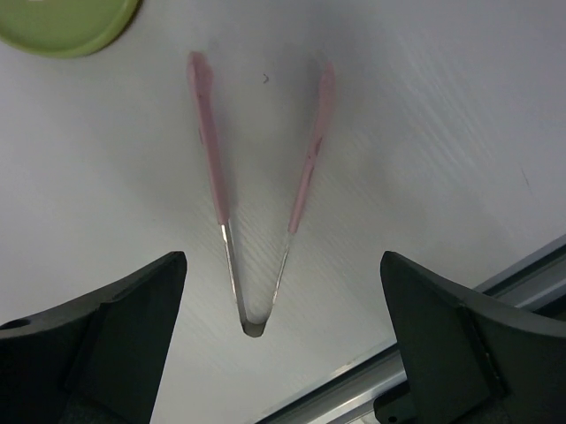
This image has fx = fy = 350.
Left of the end effector or right of it, where's the green lid at [56, 28]?
=> left
In this picture, how far from the camera is the green lid at [56, 28] in cm? Round it. Number only.
=> 19
